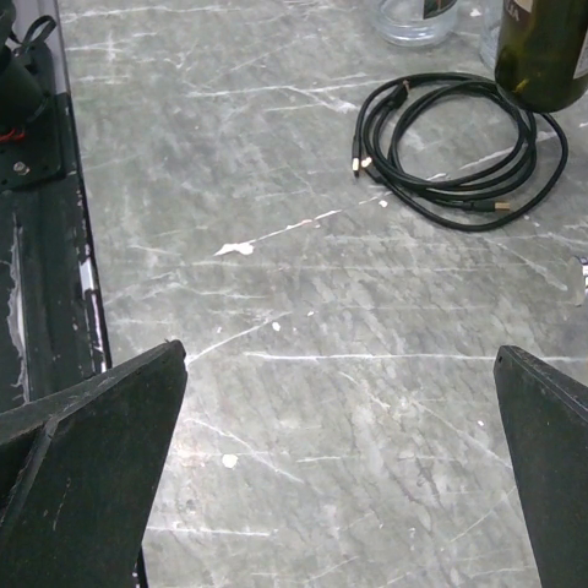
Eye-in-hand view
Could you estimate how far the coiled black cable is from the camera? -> Approx. 0.459 meters
